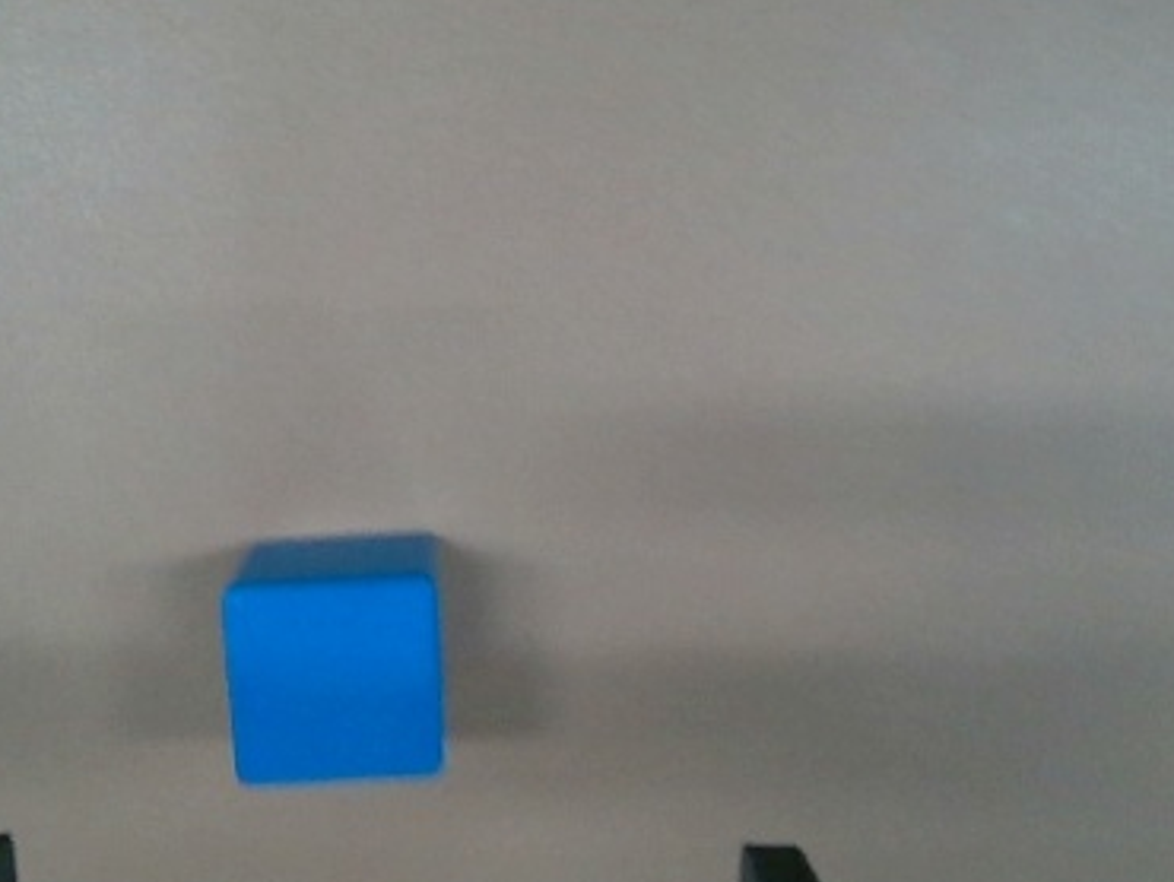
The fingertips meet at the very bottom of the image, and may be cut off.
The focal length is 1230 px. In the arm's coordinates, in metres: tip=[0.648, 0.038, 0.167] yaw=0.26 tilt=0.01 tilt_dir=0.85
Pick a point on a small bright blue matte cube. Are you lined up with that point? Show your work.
Small bright blue matte cube: pixel (331, 620)
Spot straight below the gripper: (415, 626)
Gap right in the image ≈ -0.019 m
Gap up in the image ≈ 0.002 m
Image right, in the arm's axes = (cos(yaw), sin(yaw)) = (cos(0.26), sin(0.26)) = (0.966, 0.257)
Image up, in the arm's axes = (-sin(yaw), cos(yaw)) = (-0.257, 0.966)
Move = gap right × image right + gap up × image up = -0.019 × (0.966, 0.257) + 0.002 × (-0.257, 0.966) = (-0.019, -0.003) m
New position = tip + move = (0.648, 0.038) + (-0.019, -0.003) = (0.629, 0.035) m
Distance to move = √((-0.019)² + (-0.003)²) = 0.019 m
Lined up (within 0.02 m)? 0.019 < 0.02, so yes
